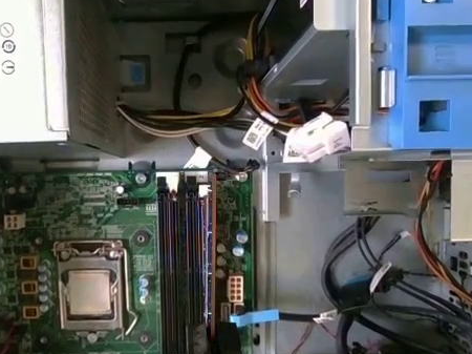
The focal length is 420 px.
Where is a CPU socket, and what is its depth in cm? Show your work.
Position in the image: (90, 266)
Edge pixels: (90, 241), (90, 330)
Apparent size = 330 − 241 = 89 px
True size ≈ 6.6 cm
Distance = focal length × true size ÷ apparent size = 420 × 6.6 ÷ 89 = 31.1 cm
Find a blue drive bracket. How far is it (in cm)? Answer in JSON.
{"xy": [445, 5], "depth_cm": 14.0}
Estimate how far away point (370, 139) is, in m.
0.153
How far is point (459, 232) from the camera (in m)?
0.155
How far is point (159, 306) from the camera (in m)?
0.306
